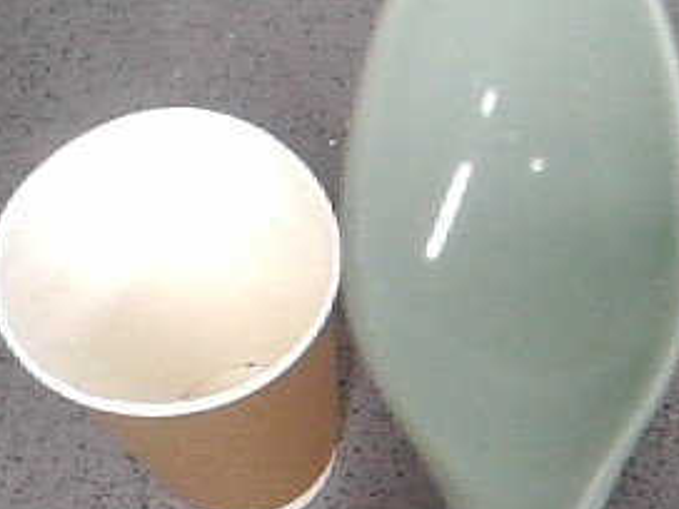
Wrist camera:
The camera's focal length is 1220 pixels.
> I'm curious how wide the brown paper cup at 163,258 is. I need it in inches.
Edge to edge, the brown paper cup at 163,258 spans 4.1 inches.
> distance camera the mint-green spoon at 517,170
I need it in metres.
From where the picture was taken, the mint-green spoon at 517,170 is about 0.125 metres away.
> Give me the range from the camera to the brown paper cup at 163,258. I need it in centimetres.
The estimated depth of the brown paper cup at 163,258 from the camera is 36.6 centimetres.
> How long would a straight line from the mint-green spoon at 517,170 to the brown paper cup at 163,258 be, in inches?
The 3D distance between the mint-green spoon at 517,170 and the brown paper cup at 163,258 comes to 10.4 inches.
